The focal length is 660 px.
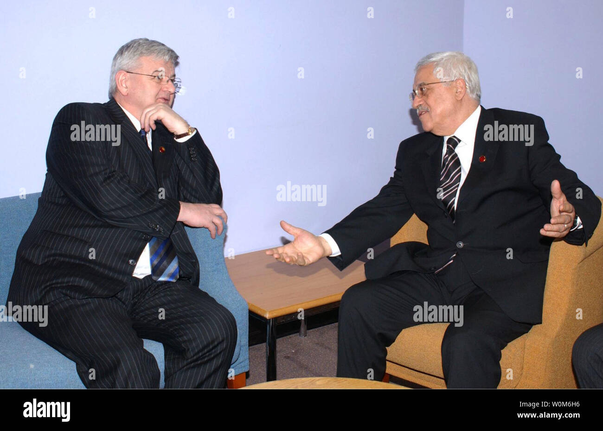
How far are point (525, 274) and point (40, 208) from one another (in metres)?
1.90

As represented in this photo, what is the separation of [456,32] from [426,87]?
1.70 metres

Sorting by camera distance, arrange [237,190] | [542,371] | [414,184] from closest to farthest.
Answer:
1. [542,371]
2. [414,184]
3. [237,190]

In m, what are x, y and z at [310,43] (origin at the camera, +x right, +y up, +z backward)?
(0.05, 0.93, -3.57)

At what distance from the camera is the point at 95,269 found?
244 centimetres

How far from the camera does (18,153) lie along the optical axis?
280 centimetres

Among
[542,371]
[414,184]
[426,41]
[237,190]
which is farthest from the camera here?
[426,41]

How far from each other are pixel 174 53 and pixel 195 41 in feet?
1.34

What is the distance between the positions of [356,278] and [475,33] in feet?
6.47

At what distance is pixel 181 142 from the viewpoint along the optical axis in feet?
9.21

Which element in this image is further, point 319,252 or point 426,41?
point 426,41

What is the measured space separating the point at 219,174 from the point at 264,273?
1.87ft

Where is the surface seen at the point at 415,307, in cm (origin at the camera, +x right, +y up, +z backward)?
(46, -37, -265)

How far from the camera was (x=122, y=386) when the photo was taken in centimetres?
221

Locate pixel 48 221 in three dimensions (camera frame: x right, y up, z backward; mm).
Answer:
(-953, -24, -2486)

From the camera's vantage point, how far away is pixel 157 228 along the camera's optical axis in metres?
2.53

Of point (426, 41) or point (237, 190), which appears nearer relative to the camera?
point (237, 190)

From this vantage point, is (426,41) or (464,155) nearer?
(464,155)

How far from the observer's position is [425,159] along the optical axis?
9.39 feet

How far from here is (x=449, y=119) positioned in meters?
2.77

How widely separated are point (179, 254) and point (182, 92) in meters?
0.88

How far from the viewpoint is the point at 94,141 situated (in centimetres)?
251

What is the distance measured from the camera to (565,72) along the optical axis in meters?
3.78
